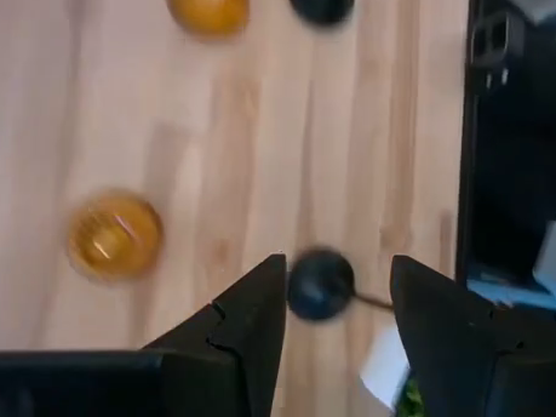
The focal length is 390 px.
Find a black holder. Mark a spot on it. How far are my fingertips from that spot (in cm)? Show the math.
Where the fingertips would meet: at (341, 271), depth ≈ 11.0 cm
Black holder: at (320, 285), depth ≈ 34.0 cm
Ahead = object depth - fingertip depth = 34.0 - 11.0 = 23.0 cm
Right of the fingertips ≈ 0.3 cm
Down from the fingertips ≈ 5.3 cm
Straight-line distance = √(ahead² + right² + down²) = √(23.0² + 0.3² + 5.3²) = 23.6 cm
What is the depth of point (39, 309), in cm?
27.4
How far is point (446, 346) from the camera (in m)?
0.074
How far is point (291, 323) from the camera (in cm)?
34.8
